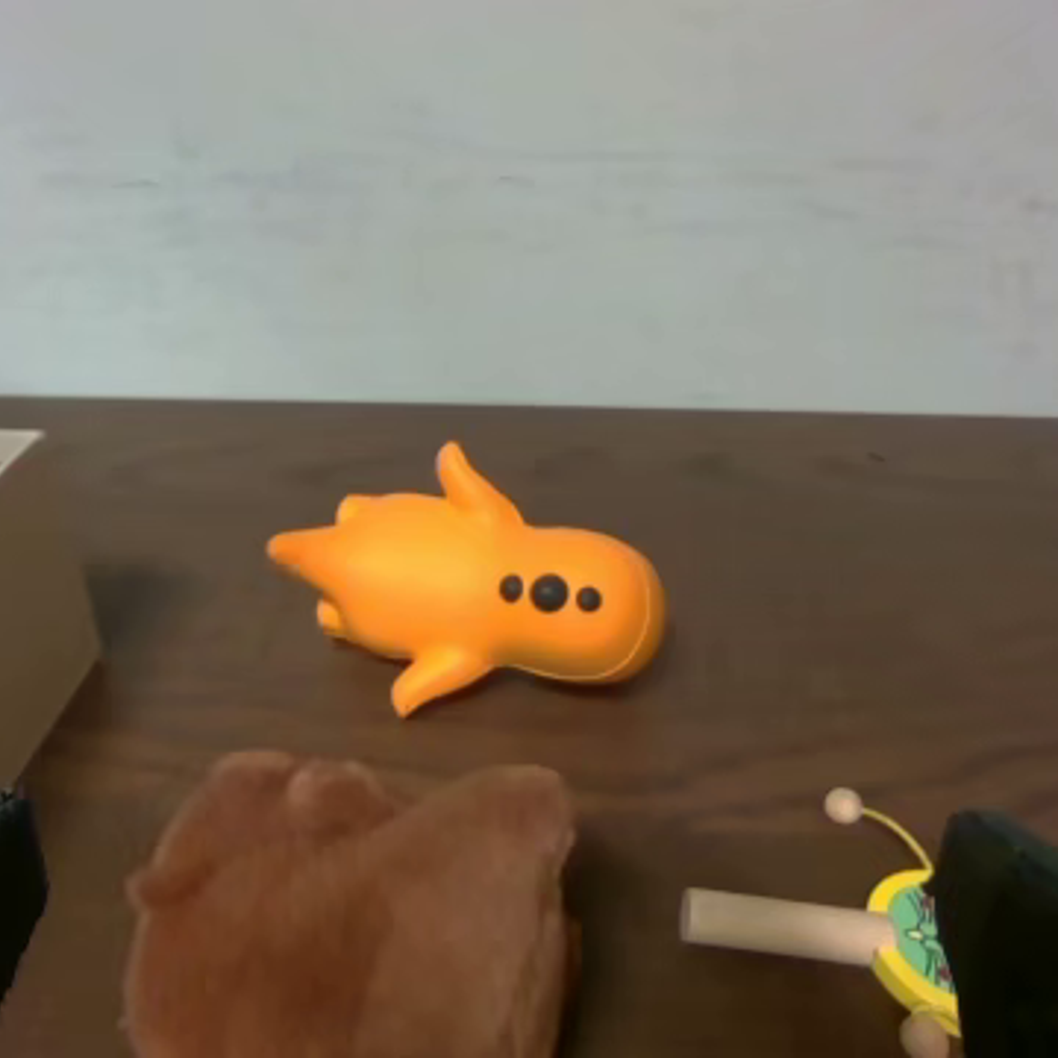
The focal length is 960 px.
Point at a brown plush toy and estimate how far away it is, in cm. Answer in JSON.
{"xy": [354, 927], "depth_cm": 20.5}
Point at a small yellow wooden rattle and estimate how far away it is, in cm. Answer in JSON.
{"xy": [883, 938], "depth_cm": 26.5}
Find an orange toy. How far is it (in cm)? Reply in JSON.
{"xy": [459, 589], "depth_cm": 34.7}
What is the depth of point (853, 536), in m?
0.47
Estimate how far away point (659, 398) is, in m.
0.62
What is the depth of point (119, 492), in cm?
52.3
